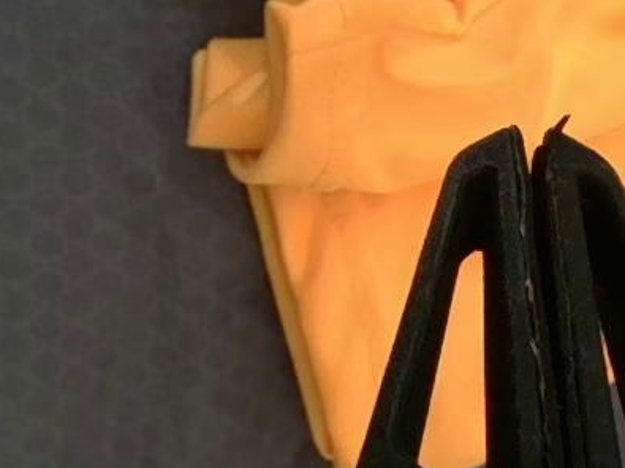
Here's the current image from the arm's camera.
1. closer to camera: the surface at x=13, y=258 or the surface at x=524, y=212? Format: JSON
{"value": "surface at x=524, y=212"}
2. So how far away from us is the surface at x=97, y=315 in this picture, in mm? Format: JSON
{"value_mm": 232}
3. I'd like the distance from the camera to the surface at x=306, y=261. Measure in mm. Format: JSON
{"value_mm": 235}
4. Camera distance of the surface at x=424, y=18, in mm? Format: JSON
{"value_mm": 224}
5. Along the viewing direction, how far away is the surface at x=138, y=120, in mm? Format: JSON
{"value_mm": 229}
